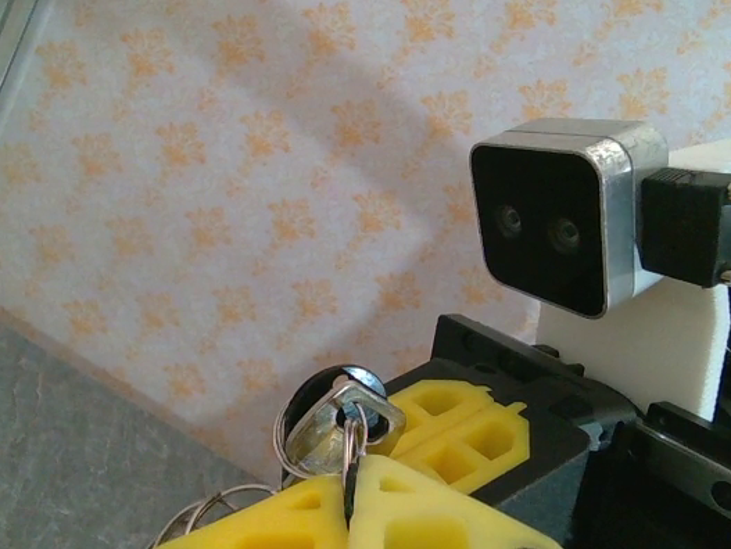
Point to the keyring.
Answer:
[283, 431]

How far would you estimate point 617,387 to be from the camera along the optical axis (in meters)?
0.15

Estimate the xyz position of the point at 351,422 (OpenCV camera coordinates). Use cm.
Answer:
(-0.3, 2.9, 10.8)

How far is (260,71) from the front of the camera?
0.55 m

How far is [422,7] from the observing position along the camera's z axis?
52.7cm

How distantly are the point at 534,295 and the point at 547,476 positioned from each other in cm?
5.1

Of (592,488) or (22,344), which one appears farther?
(22,344)

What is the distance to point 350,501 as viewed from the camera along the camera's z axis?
0.256ft

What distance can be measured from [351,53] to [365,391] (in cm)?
49.8

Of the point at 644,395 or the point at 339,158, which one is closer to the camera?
the point at 644,395

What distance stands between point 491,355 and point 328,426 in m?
0.07

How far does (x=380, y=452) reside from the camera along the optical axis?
11.7 cm

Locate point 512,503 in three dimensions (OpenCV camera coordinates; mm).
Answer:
(28, 44, 105)

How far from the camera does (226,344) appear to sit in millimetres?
649

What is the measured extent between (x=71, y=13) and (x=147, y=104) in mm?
111

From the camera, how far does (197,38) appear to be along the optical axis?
542mm

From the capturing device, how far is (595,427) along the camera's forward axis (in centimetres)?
12.3

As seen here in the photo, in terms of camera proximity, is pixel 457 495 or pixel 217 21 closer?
pixel 457 495
